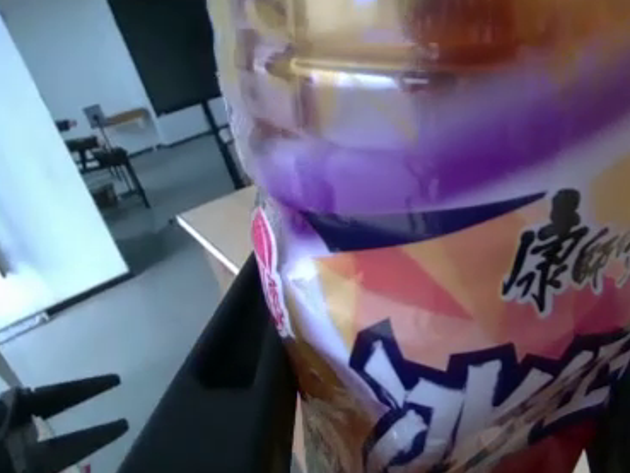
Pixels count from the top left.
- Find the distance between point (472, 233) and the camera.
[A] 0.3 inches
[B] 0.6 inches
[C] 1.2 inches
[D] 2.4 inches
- [D] 2.4 inches
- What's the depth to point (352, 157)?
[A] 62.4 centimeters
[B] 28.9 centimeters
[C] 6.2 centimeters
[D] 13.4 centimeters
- [C] 6.2 centimeters
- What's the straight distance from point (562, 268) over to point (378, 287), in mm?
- 22 millimeters
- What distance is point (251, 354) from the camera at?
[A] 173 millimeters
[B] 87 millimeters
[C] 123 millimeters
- [B] 87 millimeters
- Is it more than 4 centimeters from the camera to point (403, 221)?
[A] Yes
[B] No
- [A] Yes
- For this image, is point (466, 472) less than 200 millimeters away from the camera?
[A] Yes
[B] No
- [A] Yes
